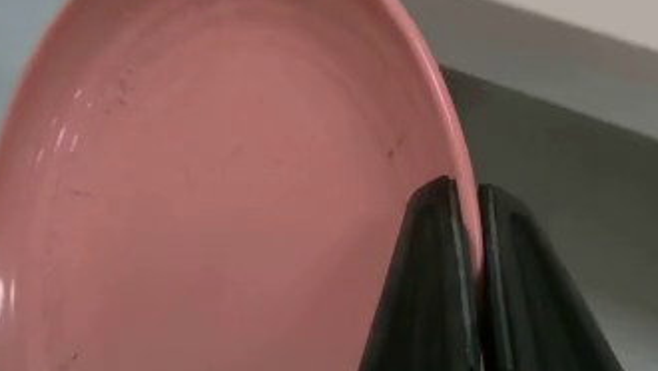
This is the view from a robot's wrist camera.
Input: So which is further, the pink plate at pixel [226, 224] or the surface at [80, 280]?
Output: surface at [80, 280]
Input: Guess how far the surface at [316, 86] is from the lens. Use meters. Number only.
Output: 0.156
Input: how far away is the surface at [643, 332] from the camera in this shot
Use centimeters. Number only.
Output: 55.1
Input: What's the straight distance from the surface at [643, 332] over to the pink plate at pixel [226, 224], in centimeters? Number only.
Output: 50.3
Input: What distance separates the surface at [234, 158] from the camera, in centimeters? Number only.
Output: 17.0
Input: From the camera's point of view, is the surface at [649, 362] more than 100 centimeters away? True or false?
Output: false
